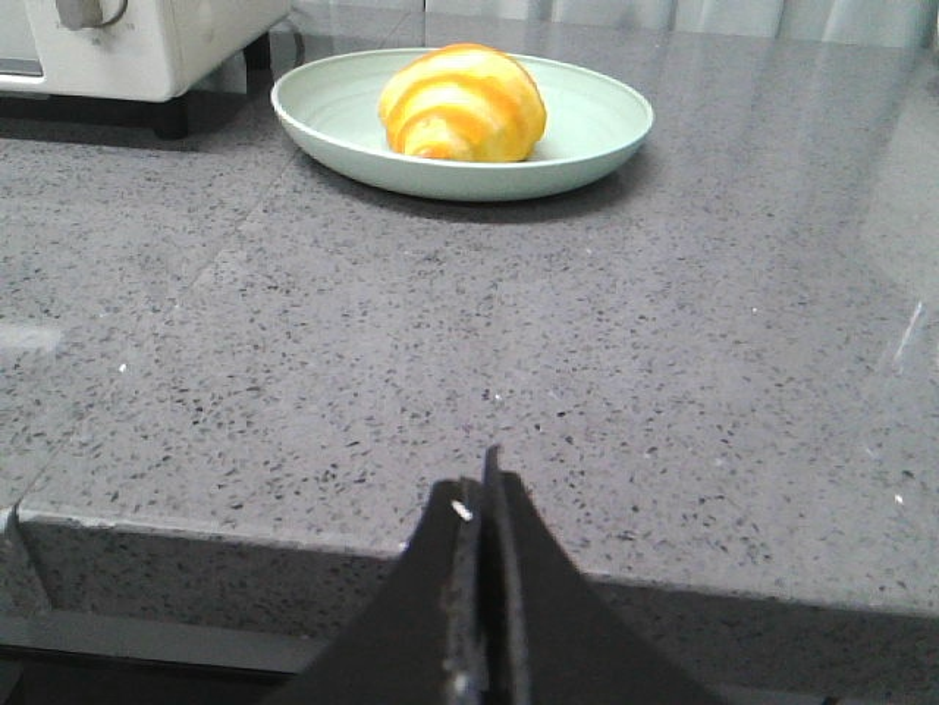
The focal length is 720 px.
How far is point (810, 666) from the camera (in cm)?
17.9
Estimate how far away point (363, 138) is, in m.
0.386
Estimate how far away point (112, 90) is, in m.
0.344
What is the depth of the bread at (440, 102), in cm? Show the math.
Physical size ~ 7.9 cm
Endpoints: (379, 102), (542, 102)
Apparent size = 542 - 379 = 163 px
Depth = focal length * physical size / apparent size = 720 * 7.9 / 163 = 34.9 cm
